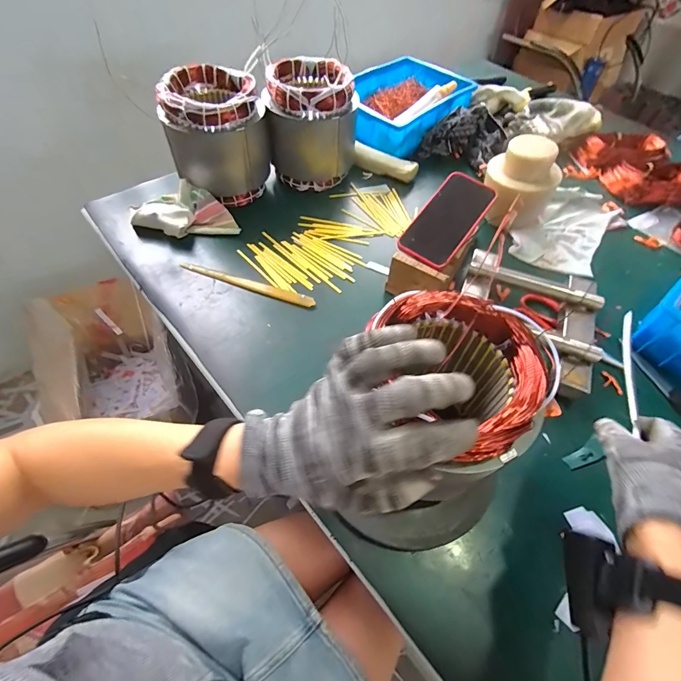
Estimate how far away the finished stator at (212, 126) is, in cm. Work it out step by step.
Opposite edges: (225, 67), (225, 205)
Physical span ≈ 22.9 cm
Span in the image = 205 − 67 = 138 px
Focal length ≈ 360 px
Depth = focal length × physical span / span in the image = 360 × 22.9 / 138 = 59.7 cm
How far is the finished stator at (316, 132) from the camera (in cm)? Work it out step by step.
Opposite edges: (310, 57), (310, 190)
Physical span ≈ 23.6 cm
Span in the image = 190 − 57 = 133 px
Depth = focal length × physical span / span in the image = 360 × 23.6 / 133 = 63.9 cm
